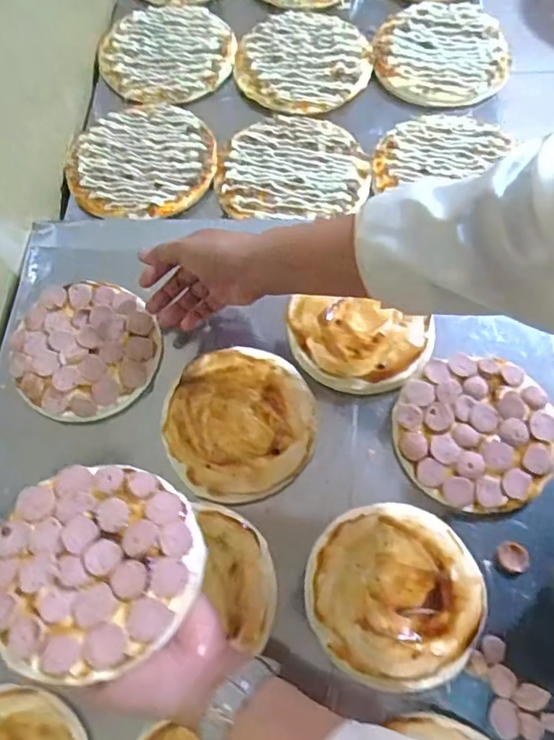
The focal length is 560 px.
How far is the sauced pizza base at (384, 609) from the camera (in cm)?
47.8
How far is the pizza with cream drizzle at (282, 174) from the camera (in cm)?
75.1
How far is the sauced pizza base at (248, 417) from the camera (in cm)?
54.1
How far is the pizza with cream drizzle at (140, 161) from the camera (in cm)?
77.1
